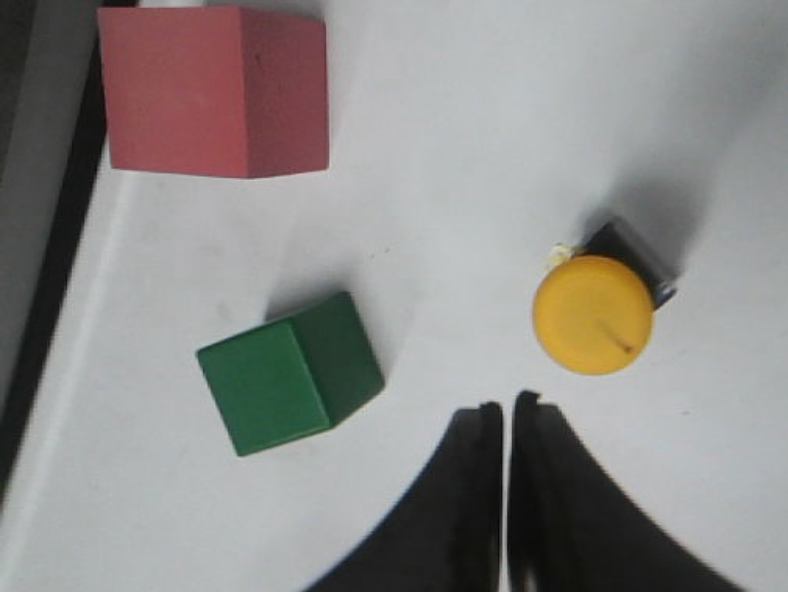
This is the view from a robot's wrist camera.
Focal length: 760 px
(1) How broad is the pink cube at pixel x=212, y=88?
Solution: 58 mm.
